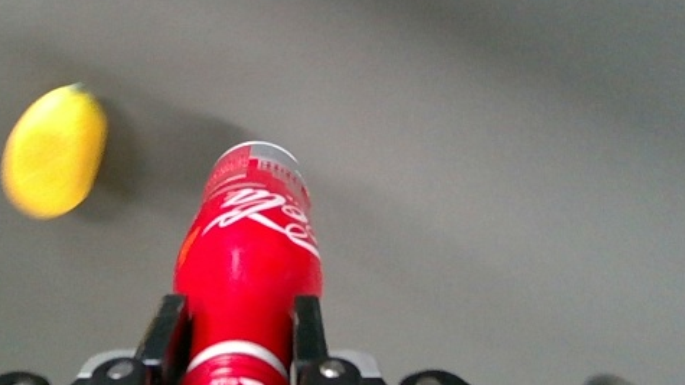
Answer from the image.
Operator: Which lies at the greater depth: the lemon seen at <54, 152> or the coke bottle seen at <245, 266>? Answer in a sentence.
Robot: It would be the lemon.
Operator: How much is the width of the lemon seen at <54, 152>? Tell me briefly.
Robot: The lemon seen at <54, 152>: about 55 mm.
Operator: How far would I have to move to get from the coke bottle seen at <245, 266> to the lemon seen at <54, 152> in a straight line? Tell me briefly.
Robot: Approximately 208 mm.
Operator: How much length does the lemon seen at <54, 152> have? Tell me briefly.
Robot: About 85 mm.
